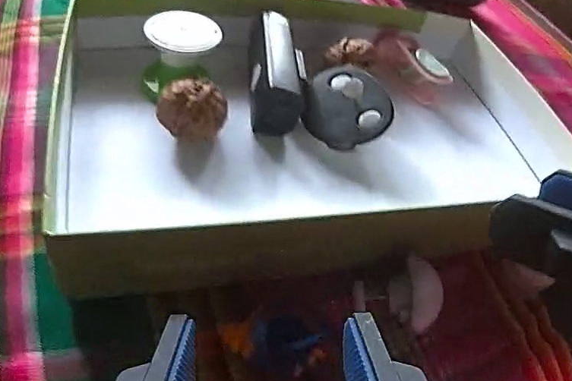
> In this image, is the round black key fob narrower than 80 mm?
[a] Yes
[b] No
[a] Yes
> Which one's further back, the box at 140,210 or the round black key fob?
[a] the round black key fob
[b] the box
[a] the round black key fob
